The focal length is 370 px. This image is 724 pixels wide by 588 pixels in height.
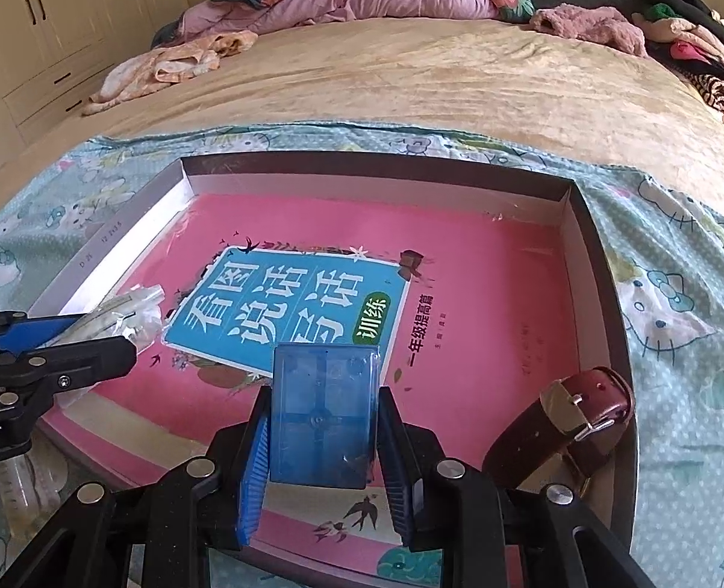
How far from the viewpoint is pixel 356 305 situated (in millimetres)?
186

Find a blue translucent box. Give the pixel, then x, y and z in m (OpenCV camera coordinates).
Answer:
(321,417), at (-0.011, 0.033, 0.095)

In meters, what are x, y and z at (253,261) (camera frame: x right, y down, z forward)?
(-0.067, -0.021, 0.222)

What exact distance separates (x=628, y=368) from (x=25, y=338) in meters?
0.26

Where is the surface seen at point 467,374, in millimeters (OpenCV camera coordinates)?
(47, 35, 158)

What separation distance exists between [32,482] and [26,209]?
1.434 feet

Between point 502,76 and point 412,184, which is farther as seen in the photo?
point 502,76

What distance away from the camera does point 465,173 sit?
224 mm

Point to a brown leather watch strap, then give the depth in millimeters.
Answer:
(568, 423), 70 millimeters

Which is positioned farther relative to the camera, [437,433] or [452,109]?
[452,109]

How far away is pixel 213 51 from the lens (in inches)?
30.81

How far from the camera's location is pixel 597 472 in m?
0.11

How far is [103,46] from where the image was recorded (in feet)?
4.87

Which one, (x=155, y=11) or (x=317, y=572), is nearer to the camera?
(x=317, y=572)

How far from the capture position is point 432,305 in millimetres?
185

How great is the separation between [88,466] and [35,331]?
73 millimetres

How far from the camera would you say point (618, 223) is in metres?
0.22

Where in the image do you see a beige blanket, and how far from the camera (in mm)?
(388,73), 487 mm

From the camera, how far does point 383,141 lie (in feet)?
1.02

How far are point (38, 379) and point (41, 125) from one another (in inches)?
90.57
